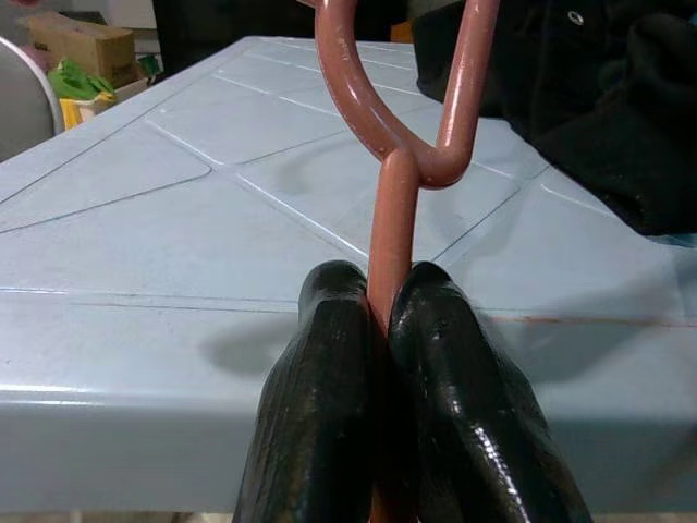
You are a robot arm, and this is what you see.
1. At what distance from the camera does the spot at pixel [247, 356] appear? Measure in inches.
4.6 in.
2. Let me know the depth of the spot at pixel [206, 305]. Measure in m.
0.137 m.
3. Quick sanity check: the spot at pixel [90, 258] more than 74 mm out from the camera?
Yep.
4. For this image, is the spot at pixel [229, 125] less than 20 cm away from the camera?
Nope.
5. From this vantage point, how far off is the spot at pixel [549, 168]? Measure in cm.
25.5 cm.
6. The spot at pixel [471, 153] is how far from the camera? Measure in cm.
10.5 cm.
